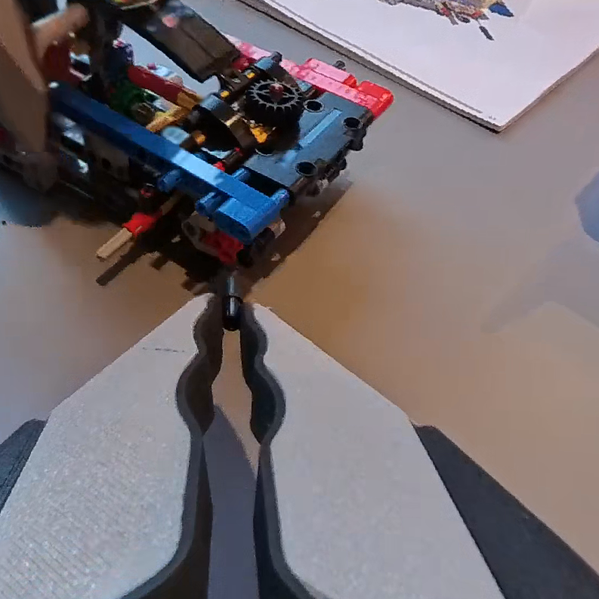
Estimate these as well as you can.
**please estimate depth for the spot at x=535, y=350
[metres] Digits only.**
0.236

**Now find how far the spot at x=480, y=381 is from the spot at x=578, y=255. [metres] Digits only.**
0.087

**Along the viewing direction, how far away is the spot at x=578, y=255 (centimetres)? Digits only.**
27.5

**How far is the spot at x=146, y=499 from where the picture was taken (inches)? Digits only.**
3.1

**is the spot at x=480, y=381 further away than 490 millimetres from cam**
no

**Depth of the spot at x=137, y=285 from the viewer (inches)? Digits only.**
9.0

